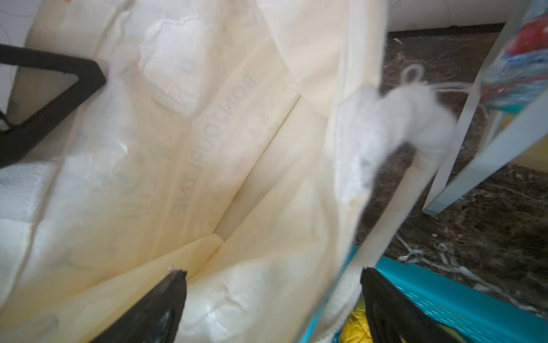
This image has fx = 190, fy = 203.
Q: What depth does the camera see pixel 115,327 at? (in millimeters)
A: Estimated at 60 millimeters.
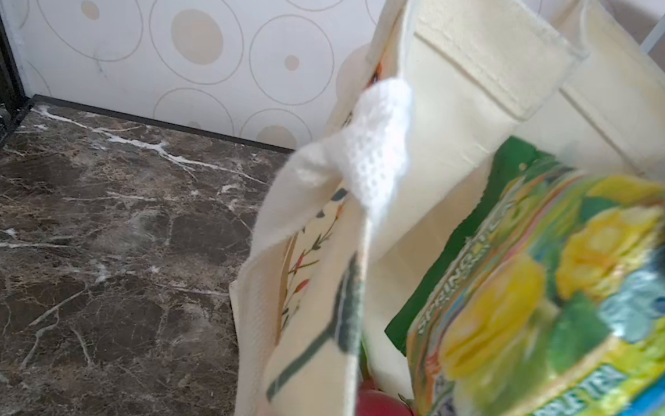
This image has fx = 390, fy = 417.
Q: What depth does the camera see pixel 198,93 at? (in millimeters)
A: Estimated at 520 millimeters.
